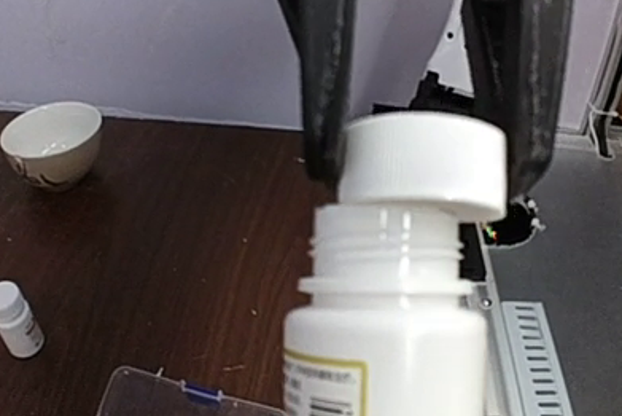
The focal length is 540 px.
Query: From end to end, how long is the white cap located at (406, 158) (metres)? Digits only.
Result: 0.024
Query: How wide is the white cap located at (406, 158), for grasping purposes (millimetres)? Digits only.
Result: 13
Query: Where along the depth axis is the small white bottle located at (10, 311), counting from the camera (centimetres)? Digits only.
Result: 31.8
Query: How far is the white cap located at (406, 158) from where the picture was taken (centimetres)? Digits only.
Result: 7.5
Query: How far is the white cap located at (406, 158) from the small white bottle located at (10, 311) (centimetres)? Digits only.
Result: 37.9
